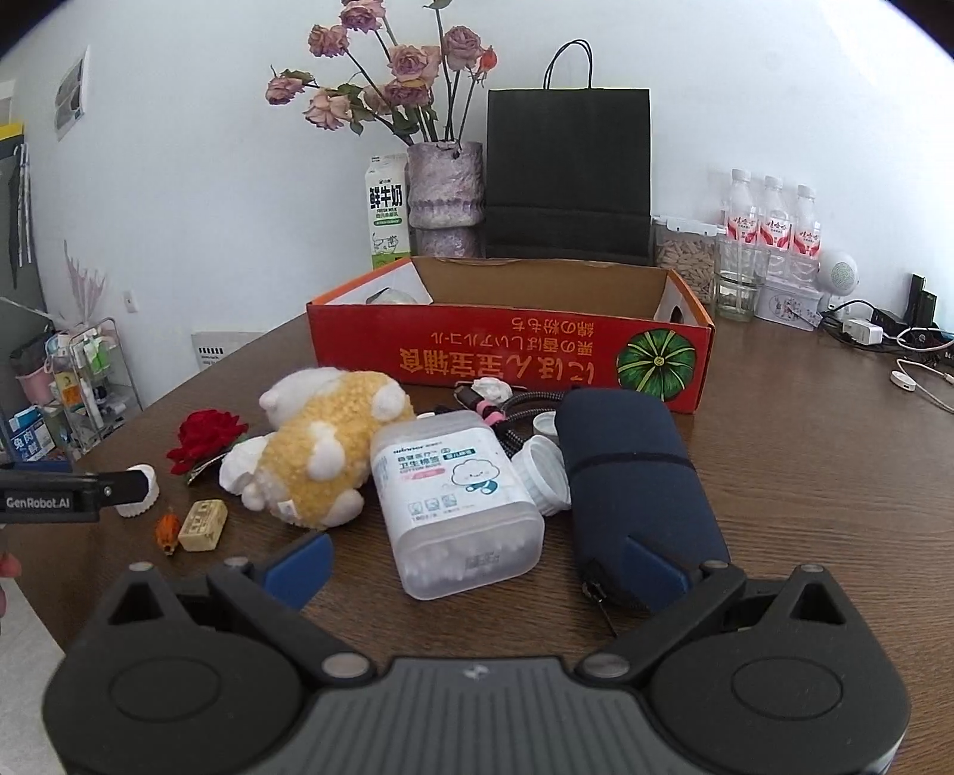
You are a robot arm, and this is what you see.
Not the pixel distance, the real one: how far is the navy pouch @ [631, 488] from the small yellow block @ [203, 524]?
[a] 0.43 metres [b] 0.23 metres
[b]
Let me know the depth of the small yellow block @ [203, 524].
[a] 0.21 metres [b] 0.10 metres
[a]
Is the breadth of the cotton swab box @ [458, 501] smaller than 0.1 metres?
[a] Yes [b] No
[a]
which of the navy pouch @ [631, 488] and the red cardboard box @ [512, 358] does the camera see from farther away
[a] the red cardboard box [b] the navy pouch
[a]
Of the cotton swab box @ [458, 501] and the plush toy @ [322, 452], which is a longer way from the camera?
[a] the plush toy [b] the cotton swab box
[a]
